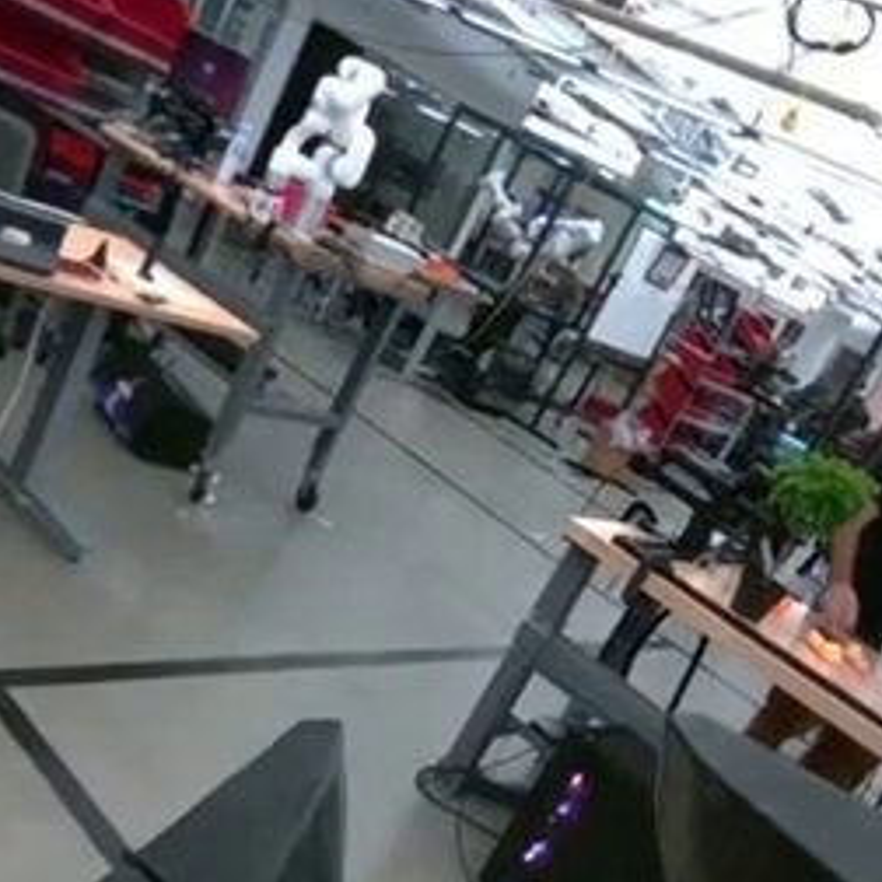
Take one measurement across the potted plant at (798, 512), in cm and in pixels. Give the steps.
Real span ≈ 35.2 cm
Endpoints: (743, 573), (845, 463)
Span in pixels = sqrt((845 - 743)^2 + (573 - 463)^2) = 150 px
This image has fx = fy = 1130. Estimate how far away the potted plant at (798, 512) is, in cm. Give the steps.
Depth = focal length * real span / span in pixels = 1130 * 35.2 / 150 = 265.2 cm
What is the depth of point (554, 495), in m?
5.725
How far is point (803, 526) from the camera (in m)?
2.650
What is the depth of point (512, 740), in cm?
324.9
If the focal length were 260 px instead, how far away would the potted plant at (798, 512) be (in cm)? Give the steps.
Depth = focal length * real span / span in pixels = 260 * 35.2 / 150 = 61.0 cm
